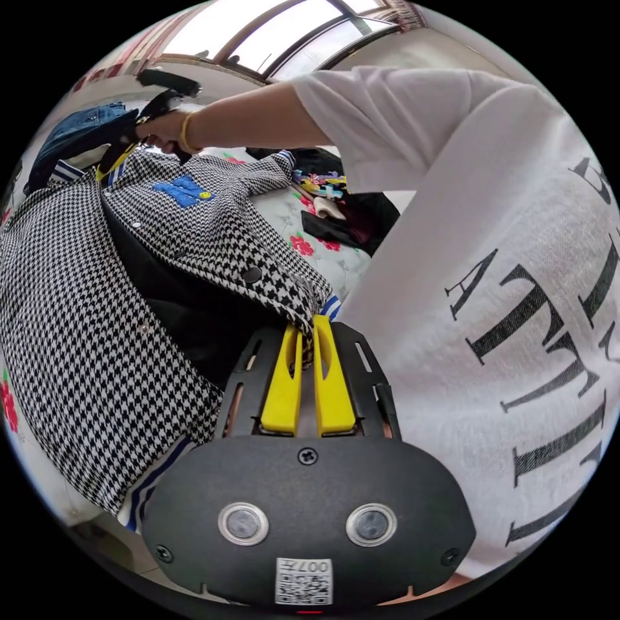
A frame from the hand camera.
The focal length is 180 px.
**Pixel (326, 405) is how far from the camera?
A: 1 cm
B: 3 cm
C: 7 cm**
C

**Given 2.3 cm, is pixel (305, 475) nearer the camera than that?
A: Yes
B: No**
B

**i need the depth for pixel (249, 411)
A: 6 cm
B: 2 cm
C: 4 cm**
A

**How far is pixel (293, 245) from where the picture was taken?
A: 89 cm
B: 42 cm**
B

